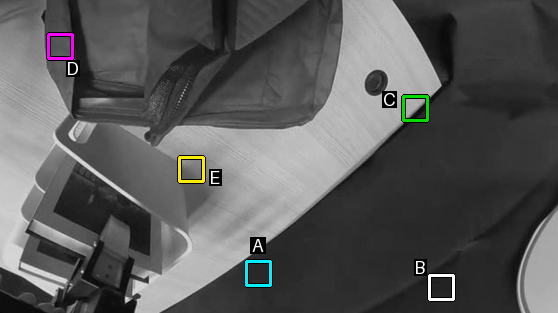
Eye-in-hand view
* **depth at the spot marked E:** 19.3 inches.
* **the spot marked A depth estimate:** 22.4 inches.
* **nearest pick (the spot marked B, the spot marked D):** The spot marked D.
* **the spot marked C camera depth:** 21.2 inches.
